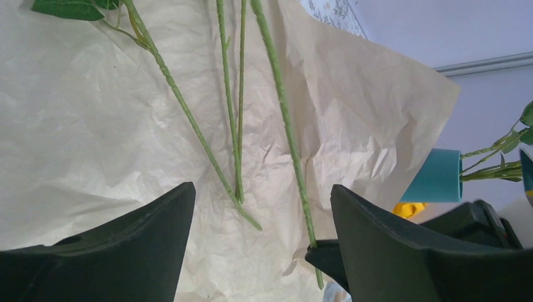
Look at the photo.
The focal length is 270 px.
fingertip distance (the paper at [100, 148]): 14 centimetres
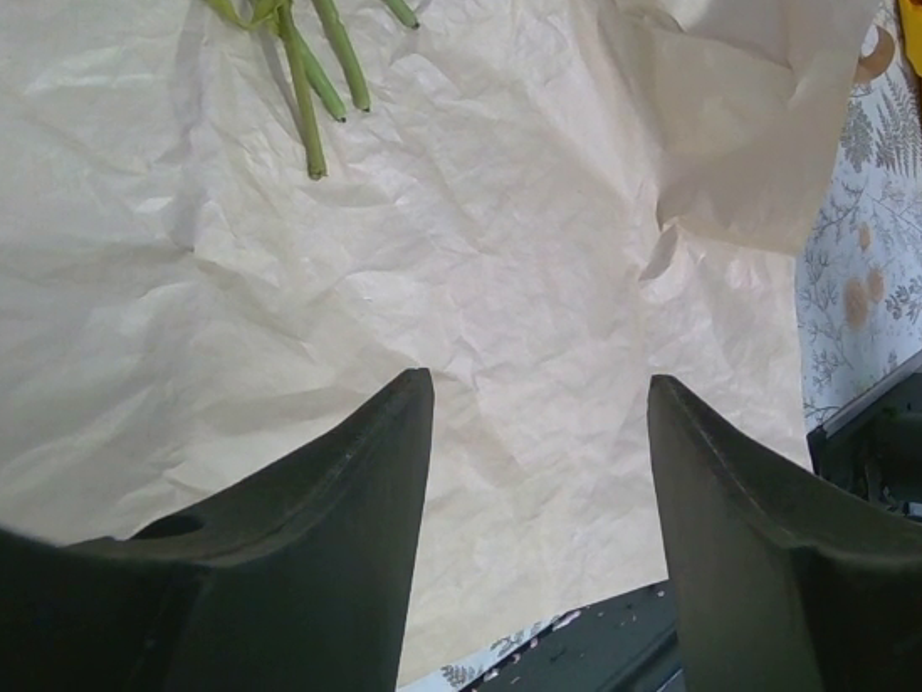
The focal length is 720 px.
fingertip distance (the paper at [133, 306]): 12 centimetres
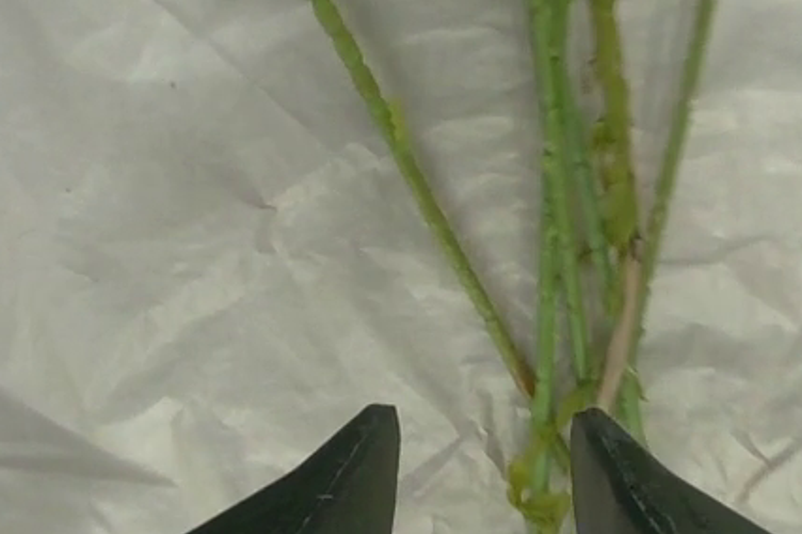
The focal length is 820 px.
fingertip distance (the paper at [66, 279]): 14 centimetres
